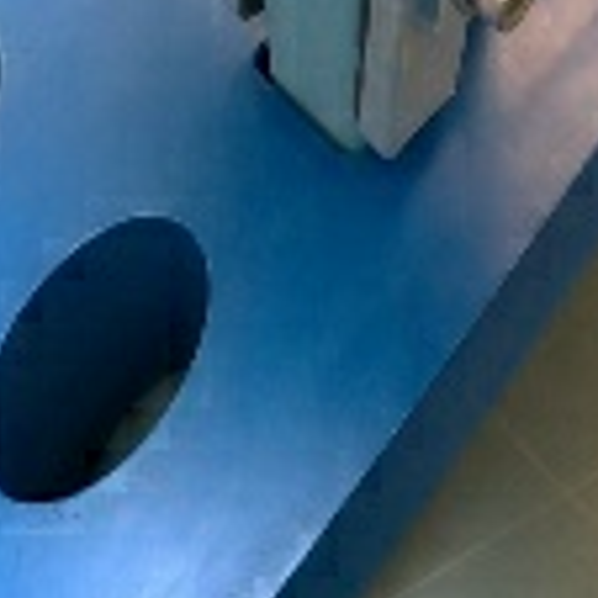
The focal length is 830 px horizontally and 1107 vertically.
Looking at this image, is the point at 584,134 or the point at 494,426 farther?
the point at 494,426

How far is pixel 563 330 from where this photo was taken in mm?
187

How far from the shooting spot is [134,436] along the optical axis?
0.628 feet

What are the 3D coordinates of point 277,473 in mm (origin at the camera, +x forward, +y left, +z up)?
(132, 3, -20)

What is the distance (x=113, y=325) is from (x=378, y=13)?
0.077 metres

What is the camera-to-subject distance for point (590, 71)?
0.150 m

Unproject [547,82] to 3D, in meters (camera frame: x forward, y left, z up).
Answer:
(0.151, -0.046, 0.030)

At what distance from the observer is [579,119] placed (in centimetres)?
14.7

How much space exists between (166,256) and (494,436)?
0.076m

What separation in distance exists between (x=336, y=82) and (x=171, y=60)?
39 mm

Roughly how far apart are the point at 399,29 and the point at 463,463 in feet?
0.266

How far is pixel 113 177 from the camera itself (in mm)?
156

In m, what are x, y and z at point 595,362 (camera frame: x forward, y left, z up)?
(0.184, -0.065, -0.010)

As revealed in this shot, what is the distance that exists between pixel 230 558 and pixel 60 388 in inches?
2.18

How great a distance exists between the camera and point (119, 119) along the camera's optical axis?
160 millimetres

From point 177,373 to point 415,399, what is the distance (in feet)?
0.256

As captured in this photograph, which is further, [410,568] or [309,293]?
[410,568]

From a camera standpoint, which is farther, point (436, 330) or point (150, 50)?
point (150, 50)

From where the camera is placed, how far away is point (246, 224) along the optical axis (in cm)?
14.8

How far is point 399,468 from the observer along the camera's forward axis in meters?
0.145

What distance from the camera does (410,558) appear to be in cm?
17.5
